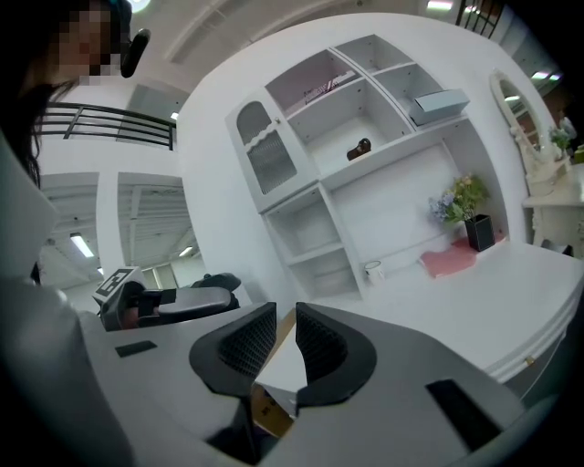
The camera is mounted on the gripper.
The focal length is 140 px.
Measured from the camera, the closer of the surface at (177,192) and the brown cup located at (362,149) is the brown cup located at (362,149).
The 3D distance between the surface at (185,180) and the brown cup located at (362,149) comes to 1.86 m.
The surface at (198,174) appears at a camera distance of 1.26 m.
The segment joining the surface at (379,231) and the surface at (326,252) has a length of 0.34 m.
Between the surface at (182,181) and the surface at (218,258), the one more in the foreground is the surface at (218,258).
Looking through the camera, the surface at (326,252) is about 0.53 m away.
